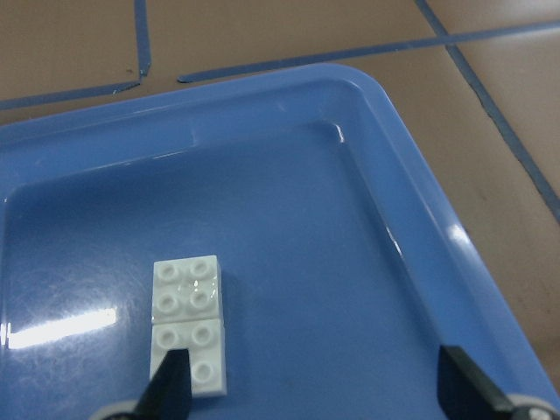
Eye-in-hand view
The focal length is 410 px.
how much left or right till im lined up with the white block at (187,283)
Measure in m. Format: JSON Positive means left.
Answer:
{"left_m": 0.059}
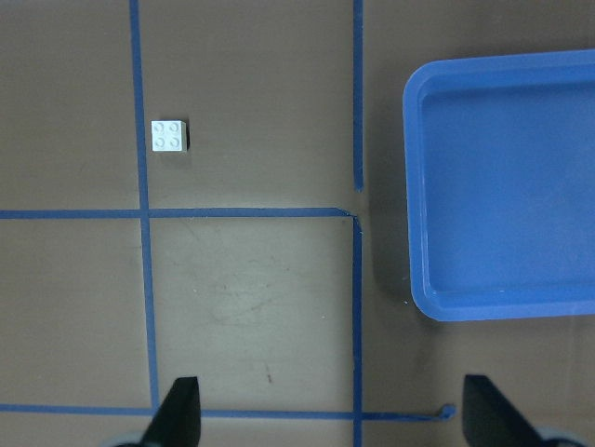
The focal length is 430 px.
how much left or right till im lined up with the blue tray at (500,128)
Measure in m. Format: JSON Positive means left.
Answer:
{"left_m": -0.198}
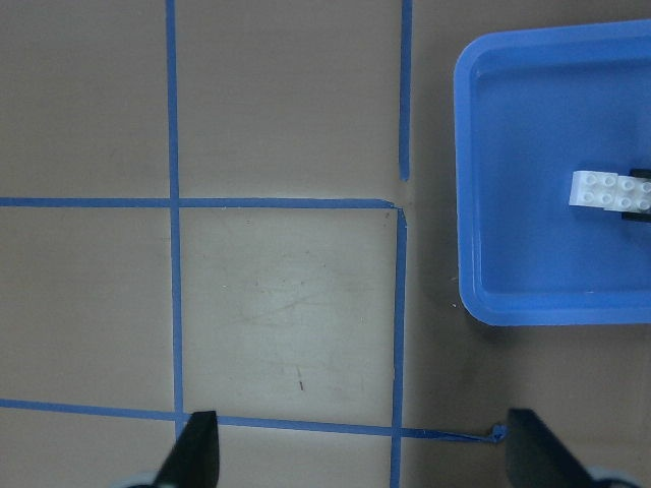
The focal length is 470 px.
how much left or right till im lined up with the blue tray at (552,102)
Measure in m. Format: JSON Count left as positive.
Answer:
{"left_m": -0.197}
